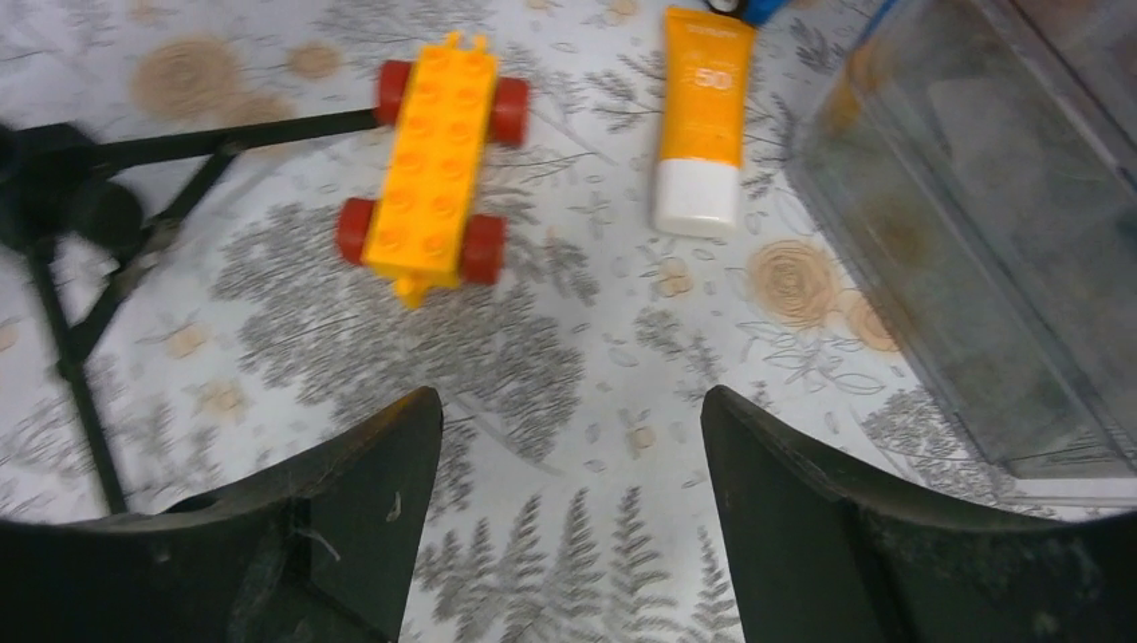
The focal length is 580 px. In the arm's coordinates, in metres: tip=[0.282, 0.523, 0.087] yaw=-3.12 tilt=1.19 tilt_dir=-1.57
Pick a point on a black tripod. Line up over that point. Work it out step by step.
Black tripod: at (107, 217)
Going straight down, the gripper lands at: (561, 437)
Gap right in the picture ≈ -0.139 m
Gap up in the picture ≈ 0.056 m
Picture right, in the arm's axes = (cos(yaw), sin(yaw)) = (cos(-3.12), sin(-3.12)) = (-1.000, -0.022)
Picture up, in the arm's axes = (-sin(yaw), cos(yaw)) = (0.022, -1.000)
Move = gap right · picture right + gap up · picture up = -0.139 · (-1.000, -0.022) + 0.056 · (0.022, -1.000) = (0.140, -0.053) m
Target = tip + move = (0.282, 0.523) + (0.140, -0.053) = (0.422, 0.470) m
Distance to move = √(0.140² + (-0.053)²) = 0.150 m
Lined up before the move (within 0.02 m)? 0.150 ≥ 0.02, so no
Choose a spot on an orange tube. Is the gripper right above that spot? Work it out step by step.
Orange tube: at (701, 109)
Going straight down, the gripper lands at: (561, 437)
Gap right in the picture ≈ 0.057 m
Gap up in the picture ≈ 0.133 m
Picture right, in the arm's axes = (cos(yaw), sin(yaw)) = (cos(-3.12), sin(-3.12)) = (-1.000, -0.022)
Picture up, in the arm's axes = (-sin(yaw), cos(yaw)) = (0.022, -1.000)
Move = gap right · picture right + gap up · picture up = 0.057 · (-1.000, -0.022) + 0.133 · (0.022, -1.000) = (-0.054, -0.134) m
Target = tip + move = (0.282, 0.523) + (-0.054, -0.134) = (0.228, 0.389) m
Distance to move = √((-0.054)² + (-0.134)²) = 0.144 m
Lined up (within 0.02 m)? 0.144 ≥ 0.02, so no
